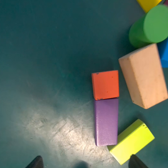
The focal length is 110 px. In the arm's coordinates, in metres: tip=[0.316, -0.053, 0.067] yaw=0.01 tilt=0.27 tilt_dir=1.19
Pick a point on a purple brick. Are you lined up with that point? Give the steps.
Purple brick: pixel (106, 122)
Spot straight below the gripper: (81, 125)
Error right in the picture: about 0.030 m
Error up in the picture: about 0.010 m
Picture right, in the arm's axes = (cos(yaw), sin(yaw)) = (cos(0.01), sin(0.01)) = (1.000, 0.010)
Picture up, in the arm's axes = (-sin(yaw), cos(yaw)) = (-0.010, 1.000)
Move = error right * picture right + error up * picture up = 0.030 * (1.000, 0.010) + 0.010 * (-0.010, 1.000) = (0.030, 0.010) m
New position = tip + move = (0.316, -0.053) + (0.030, 0.010) = (0.346, -0.043) m
Distance to move = sqrt(0.030^2 + 0.010^2) = 0.032 m
Lined up (within 0.02 m)? 0.032 >= 0.02, so no
